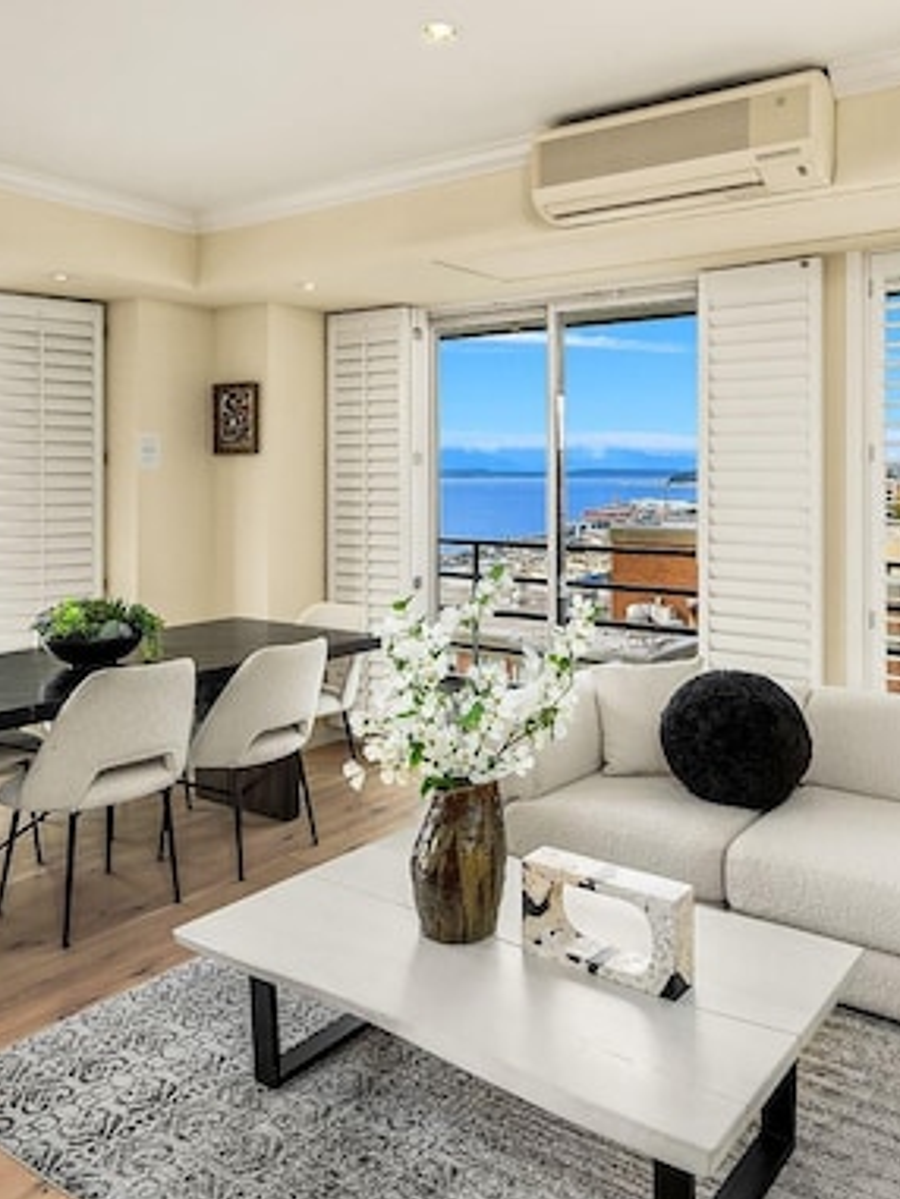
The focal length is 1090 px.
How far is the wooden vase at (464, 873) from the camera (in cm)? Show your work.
Opposite edges: (458, 785), (458, 945)
True size ≈ 33.1 cm
Apparent size = 945 - 785 = 160 px
Depth = focal length * true size / apparent size = 1090 * 33.1 / 160 = 225.5 cm
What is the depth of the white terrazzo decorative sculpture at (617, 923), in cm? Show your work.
Opposite edges: (520, 898), (694, 947)
True size ≈ 35.4 cm
Apparent size = sqrt((694 - 520)^2 + (947 - 898)^2) = 181 px
Depth = focal length * true size / apparent size = 1090 * 35.4 / 181 = 213.2 cm
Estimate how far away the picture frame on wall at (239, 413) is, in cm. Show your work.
Opposite edges: (236, 381), (236, 455)
True size ≈ 37.4 cm
Apparent size = 455 - 381 = 74 px
Depth = focal length * true size / apparent size = 1090 * 37.4 / 74 = 550.9 cm
